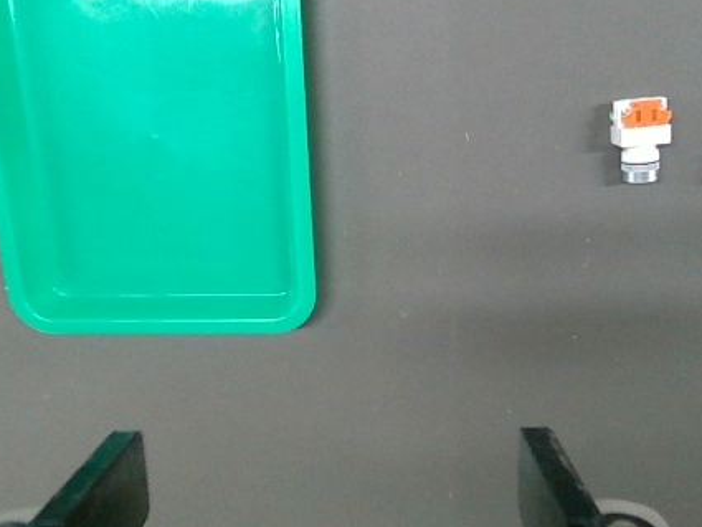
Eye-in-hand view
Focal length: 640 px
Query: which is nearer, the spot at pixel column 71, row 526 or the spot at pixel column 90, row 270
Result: the spot at pixel column 71, row 526
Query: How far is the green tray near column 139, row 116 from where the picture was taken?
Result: approximately 52.4 cm
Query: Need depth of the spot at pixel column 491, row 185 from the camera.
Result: approximately 51.5 cm
